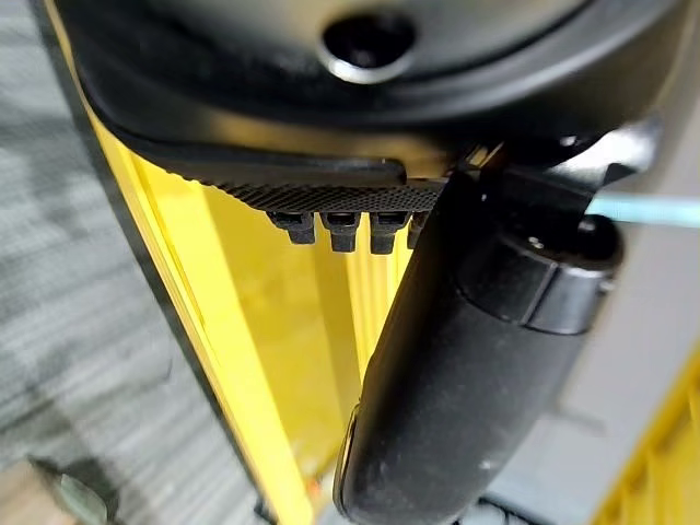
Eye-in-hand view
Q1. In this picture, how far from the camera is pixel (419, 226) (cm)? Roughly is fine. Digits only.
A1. 15

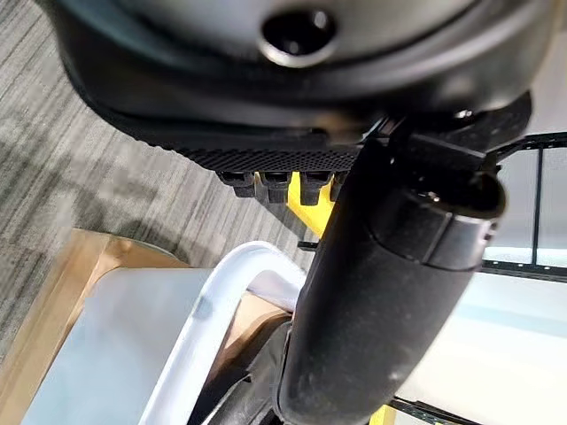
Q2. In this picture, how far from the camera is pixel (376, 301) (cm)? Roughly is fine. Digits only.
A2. 8

